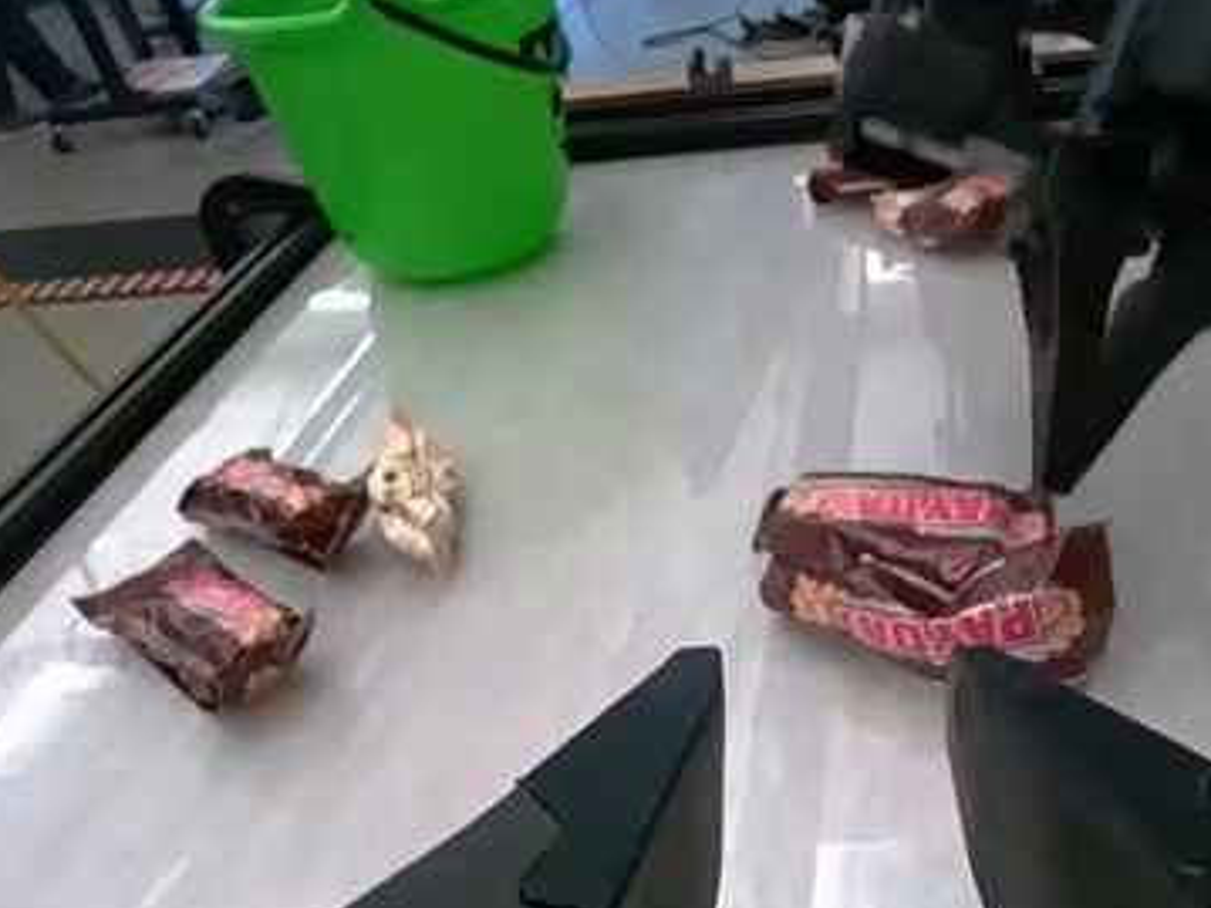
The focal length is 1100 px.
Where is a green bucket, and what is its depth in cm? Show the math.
Position in the image: (392, 38)
Endpoints: (263, 100), (556, 105)
Size in the image = √((556 − 263)² + (105 − 100)²) = 293 px
Actual size ≈ 12.6 cm
Depth = focal length × actual size / size in the image = 1100 × 12.6 / 293 = 47.3 cm
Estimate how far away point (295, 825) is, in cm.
28.3
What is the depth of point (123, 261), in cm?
289.3
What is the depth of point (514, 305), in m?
0.508
